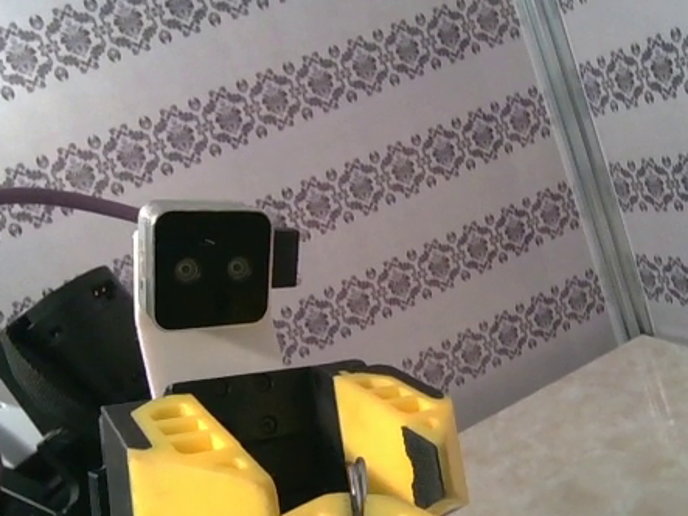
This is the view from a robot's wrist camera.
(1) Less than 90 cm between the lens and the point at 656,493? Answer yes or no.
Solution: yes
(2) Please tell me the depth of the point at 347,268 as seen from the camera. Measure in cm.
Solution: 78.5 cm.
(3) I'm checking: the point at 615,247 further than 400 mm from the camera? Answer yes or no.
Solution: yes
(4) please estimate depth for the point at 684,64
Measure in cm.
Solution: About 65.3 cm.
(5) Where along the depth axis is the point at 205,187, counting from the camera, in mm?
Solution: 735 mm from the camera.
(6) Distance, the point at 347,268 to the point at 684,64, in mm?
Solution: Somewhere around 441 mm.
